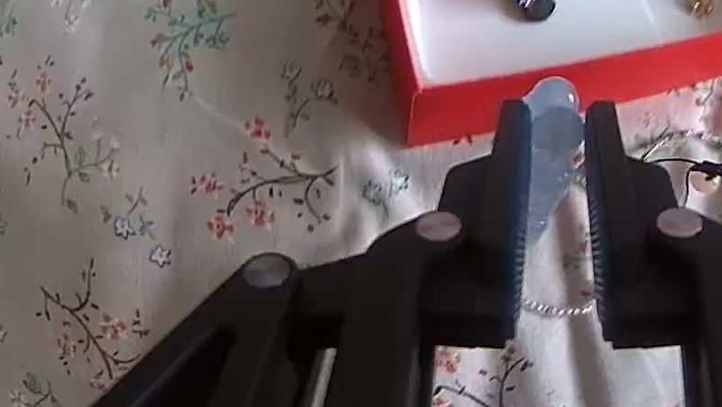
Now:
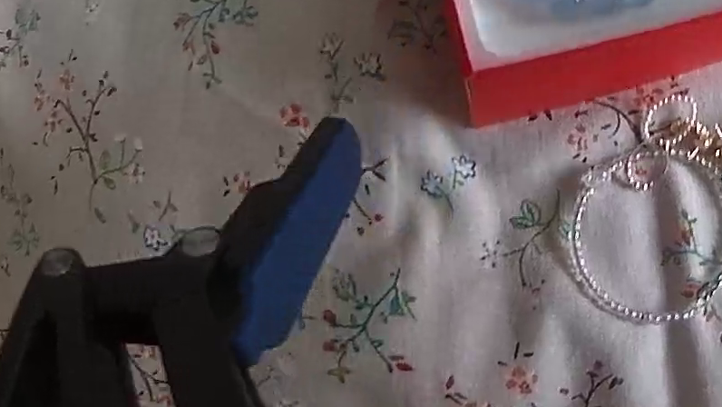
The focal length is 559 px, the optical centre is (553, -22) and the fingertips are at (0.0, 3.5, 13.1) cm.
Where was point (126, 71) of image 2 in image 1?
[103, 79]
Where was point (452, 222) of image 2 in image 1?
[387, 225]
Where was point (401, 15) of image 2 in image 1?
[350, 52]
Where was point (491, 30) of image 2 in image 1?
[430, 63]
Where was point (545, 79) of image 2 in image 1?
[472, 103]
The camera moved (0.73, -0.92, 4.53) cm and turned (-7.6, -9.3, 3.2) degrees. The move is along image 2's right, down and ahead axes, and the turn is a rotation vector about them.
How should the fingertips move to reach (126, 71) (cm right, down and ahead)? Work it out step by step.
Match in image 1: (103, 79)
Lens distortion: too large to triangulate
Depth ≈ 17.1 cm
Right of the camera ≈ -16.9 cm
Down from the camera ≈ 3.7 cm
Offset = (right, down, depth) - fingertips = (-16.9, 3.7, 17.1) - (0.0, 3.5, 13.1) = (-16.9, 0.2, 4.0) cm
Would closing now pinch that exact spot? no
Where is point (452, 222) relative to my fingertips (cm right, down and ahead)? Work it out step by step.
Match in image 1: (387, 225)
Lens distortion: too large to triangulate
Depth ≈ 17.0 cm
Right of the camera ≈ -3.4 cm
Down from the camera ≈ 8.0 cm
Offset = (right, down, depth) - fingertips = (-3.4, 8.0, 17.0) - (0.0, 3.5, 13.1) = (-3.4, 4.5, 3.9) cm
Would closing now pinch that exact spot? no
